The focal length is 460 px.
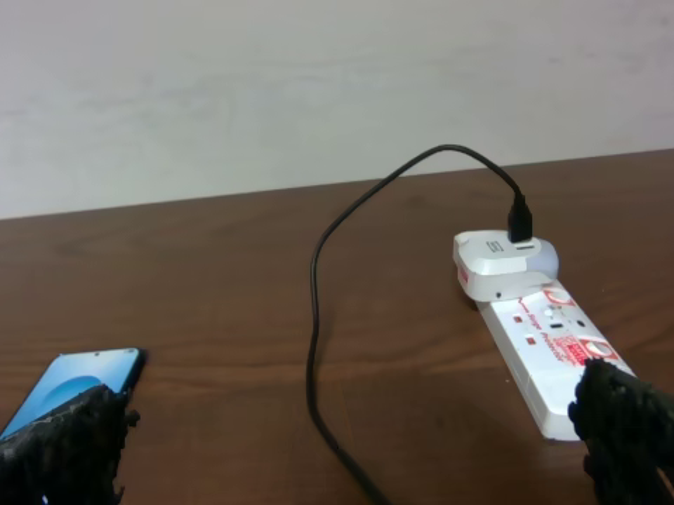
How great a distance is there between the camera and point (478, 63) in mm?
539

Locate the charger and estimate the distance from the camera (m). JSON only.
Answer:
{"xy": [313, 316], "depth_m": 0.359}

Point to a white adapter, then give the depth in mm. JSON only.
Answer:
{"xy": [501, 258], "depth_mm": 326}

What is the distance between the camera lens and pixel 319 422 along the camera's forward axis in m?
0.290

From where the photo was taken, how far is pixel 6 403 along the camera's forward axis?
0.331 m

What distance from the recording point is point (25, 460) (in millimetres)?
67

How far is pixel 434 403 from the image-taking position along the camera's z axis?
0.968 ft

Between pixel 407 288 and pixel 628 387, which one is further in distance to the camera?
pixel 407 288

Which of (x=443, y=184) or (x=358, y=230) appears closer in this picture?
(x=358, y=230)

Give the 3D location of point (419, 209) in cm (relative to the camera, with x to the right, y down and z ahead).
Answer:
(9.5, -4.9, 52.6)

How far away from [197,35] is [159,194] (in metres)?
0.209

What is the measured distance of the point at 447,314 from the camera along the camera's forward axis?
366mm

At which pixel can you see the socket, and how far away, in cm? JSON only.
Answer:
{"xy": [544, 341], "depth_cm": 29.8}

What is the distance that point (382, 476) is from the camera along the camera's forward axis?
25.5cm

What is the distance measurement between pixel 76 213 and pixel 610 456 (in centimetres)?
67.1

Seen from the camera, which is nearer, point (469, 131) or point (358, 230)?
point (358, 230)

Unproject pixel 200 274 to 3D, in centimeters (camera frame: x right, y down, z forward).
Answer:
(-13.7, 2.2, 45.4)

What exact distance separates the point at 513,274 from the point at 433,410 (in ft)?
0.366

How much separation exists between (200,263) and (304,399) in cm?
22.2

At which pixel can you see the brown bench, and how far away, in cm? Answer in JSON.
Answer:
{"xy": [197, 281], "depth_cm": 44.5}

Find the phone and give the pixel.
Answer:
[68,390]

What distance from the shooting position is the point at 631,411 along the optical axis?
7.8 centimetres
